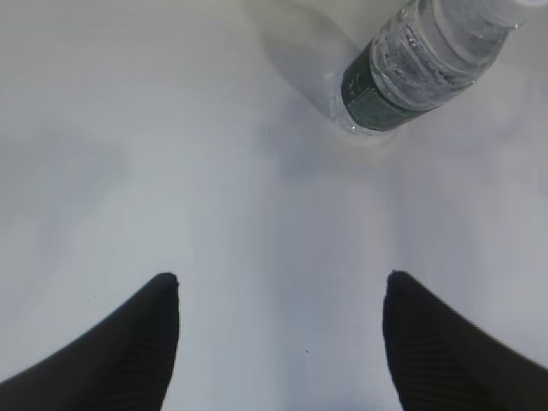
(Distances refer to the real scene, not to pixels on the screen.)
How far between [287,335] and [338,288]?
0.170ft

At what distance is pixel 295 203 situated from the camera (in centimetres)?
32.4

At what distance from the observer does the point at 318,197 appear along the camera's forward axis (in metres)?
0.327

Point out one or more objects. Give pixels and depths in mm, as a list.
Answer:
- bottle (419,68): 227 mm

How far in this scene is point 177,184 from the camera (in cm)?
31.0

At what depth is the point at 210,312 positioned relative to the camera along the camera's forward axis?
0.306 metres

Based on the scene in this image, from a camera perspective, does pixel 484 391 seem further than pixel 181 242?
No

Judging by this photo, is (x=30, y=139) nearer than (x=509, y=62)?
Yes

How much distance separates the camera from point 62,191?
0.970 ft

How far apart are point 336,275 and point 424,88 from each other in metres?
0.154

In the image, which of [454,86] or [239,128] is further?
[239,128]

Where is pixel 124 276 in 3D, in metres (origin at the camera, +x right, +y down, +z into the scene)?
(-0.105, 0.060, 0.298)

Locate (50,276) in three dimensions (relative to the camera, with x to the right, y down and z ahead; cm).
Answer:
(-15.3, 5.8, 29.0)

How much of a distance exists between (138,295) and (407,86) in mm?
196

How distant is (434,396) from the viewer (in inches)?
3.47

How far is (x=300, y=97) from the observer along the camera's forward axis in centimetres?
33.2

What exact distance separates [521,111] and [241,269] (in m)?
0.272

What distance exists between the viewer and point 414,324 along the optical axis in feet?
0.320
